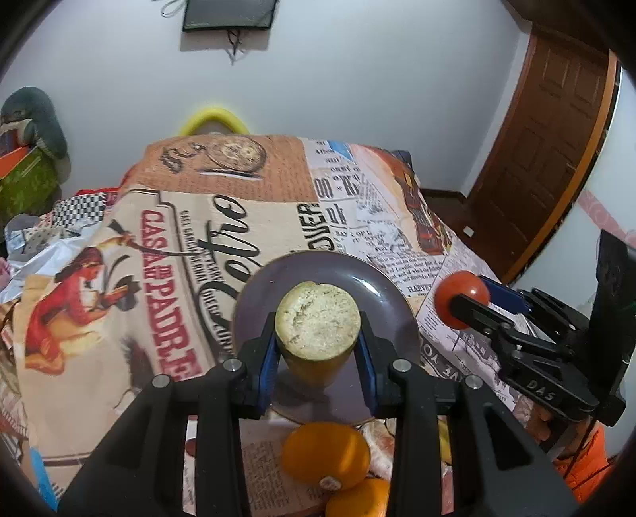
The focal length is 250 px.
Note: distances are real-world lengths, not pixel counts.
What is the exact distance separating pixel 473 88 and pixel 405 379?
6.637ft

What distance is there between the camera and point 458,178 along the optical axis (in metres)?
1.871

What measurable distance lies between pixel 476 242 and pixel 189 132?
2.016 meters

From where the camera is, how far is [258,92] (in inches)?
38.11

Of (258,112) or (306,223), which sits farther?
(258,112)

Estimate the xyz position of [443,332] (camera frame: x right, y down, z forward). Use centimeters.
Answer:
(16.2, 10.0, 28.0)

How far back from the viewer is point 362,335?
0.101m

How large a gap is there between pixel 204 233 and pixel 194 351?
0.587 feet

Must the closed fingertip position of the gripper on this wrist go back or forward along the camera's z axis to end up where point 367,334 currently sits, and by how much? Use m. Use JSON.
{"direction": "back", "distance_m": 0.031}

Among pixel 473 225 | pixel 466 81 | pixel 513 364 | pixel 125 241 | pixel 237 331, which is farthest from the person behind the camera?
pixel 473 225

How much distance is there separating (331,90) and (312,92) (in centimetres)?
10.5

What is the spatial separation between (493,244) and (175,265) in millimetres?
2135

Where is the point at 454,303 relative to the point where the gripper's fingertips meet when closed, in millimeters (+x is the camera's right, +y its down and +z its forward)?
(96, -1, 22)

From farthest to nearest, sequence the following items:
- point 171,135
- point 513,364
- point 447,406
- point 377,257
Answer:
point 171,135 > point 377,257 > point 513,364 > point 447,406

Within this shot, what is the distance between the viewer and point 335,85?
105.0cm

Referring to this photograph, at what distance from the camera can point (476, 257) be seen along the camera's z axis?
0.412 meters

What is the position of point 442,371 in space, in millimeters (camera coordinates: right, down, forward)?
(149, 139, 245)

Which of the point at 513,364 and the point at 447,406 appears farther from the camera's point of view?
the point at 513,364

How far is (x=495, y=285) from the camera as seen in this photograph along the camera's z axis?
0.166 metres

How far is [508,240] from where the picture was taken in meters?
1.568

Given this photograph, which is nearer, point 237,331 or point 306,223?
point 237,331

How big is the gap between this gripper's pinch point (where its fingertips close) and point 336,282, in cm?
15.1

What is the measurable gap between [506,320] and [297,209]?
0.349 m

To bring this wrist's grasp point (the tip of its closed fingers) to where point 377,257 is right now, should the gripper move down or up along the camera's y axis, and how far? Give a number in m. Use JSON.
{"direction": "up", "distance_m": 0.033}

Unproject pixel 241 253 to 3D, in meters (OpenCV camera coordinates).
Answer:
(-0.100, -0.004, 0.308)

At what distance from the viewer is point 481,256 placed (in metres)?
1.492

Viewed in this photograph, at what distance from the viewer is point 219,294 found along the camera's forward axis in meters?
0.245
